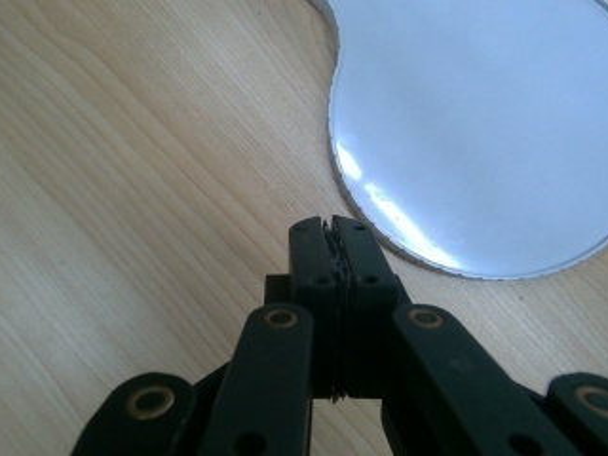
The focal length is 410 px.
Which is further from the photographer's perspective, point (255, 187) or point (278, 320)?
point (255, 187)

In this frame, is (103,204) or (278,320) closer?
(278,320)

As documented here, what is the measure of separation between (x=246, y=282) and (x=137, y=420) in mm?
173

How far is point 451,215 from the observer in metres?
0.211

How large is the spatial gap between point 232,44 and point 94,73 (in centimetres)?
8.3

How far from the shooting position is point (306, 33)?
234 mm

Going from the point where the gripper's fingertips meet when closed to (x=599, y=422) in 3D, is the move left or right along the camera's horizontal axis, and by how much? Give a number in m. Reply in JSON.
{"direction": "right", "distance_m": 0.030}

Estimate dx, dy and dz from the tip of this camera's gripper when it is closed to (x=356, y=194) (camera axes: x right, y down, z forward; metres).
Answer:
(0.021, -0.023, 0.100)

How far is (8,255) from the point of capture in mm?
230

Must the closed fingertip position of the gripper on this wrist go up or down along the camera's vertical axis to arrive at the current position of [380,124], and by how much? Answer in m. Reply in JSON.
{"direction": "up", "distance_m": 0.060}

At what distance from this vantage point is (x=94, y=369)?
8.77 inches

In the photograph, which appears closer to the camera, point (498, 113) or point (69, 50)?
point (498, 113)

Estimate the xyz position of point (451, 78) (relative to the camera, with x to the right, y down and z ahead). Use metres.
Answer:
(0.077, -0.079, 0.219)

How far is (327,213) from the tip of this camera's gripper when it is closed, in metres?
0.113

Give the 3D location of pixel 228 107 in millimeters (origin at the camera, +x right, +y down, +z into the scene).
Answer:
(-42, -68, 232)

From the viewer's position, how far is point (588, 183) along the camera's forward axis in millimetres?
213

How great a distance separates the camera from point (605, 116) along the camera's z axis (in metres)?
0.216

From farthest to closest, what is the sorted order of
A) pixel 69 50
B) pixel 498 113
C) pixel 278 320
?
pixel 69 50 → pixel 498 113 → pixel 278 320

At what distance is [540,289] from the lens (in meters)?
0.217

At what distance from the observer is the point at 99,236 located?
22.9cm

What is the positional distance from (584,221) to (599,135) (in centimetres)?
4.6

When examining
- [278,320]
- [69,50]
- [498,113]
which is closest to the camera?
[278,320]

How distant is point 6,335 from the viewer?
226 mm

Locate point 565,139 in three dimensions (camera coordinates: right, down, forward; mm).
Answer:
(135, -46, 215)

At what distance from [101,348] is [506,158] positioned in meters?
0.239

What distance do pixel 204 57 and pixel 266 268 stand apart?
0.413 feet

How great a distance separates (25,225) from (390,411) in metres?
0.237
